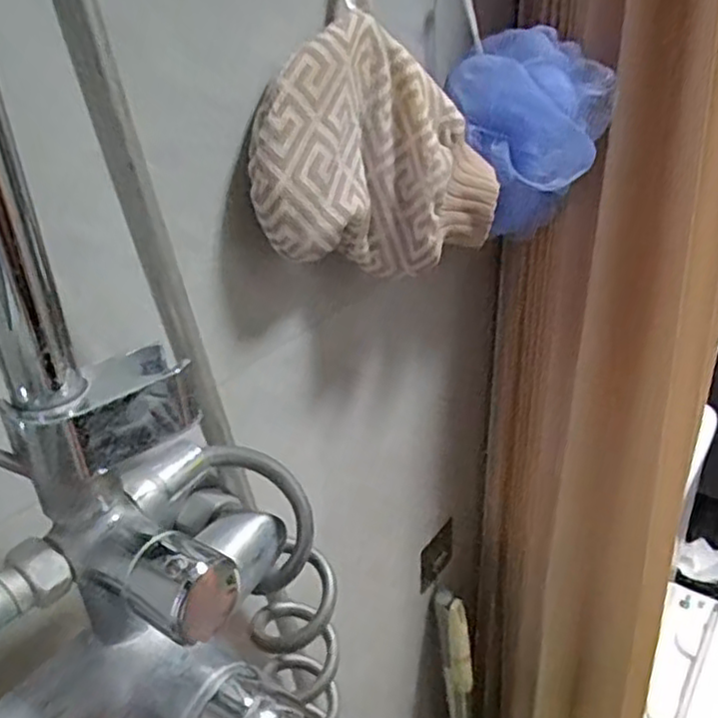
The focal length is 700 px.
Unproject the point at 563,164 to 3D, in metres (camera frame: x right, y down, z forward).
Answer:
(0.130, -0.124, 0.454)

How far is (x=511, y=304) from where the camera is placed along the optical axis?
67.6cm

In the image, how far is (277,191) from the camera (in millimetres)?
346

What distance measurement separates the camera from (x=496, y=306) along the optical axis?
2.213ft

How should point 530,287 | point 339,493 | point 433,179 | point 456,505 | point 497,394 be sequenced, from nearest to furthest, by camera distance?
point 433,179 < point 339,493 < point 530,287 < point 497,394 < point 456,505

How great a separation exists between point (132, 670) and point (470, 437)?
576 millimetres

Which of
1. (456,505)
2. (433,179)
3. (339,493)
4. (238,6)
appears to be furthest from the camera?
(456,505)

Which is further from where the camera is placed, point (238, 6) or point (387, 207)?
point (387, 207)

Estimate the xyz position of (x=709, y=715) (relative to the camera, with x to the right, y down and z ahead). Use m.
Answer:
(0.465, 0.473, 0.930)

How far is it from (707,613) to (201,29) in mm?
1147

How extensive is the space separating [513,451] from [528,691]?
0.35 m

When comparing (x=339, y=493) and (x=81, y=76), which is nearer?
(x=81, y=76)

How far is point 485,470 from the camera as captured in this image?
0.83m

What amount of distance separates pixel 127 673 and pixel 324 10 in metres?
0.33

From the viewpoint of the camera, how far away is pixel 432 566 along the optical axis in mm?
731

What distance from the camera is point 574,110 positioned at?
17.78 inches

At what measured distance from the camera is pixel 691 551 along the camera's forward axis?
4.825 ft

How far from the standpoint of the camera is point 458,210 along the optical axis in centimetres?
42.0

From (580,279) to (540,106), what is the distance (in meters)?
0.26

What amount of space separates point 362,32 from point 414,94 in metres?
0.04

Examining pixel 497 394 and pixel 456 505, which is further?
pixel 456 505

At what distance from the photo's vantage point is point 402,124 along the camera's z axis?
393 mm

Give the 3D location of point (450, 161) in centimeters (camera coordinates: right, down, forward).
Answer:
(5.3, -11.4, 40.8)
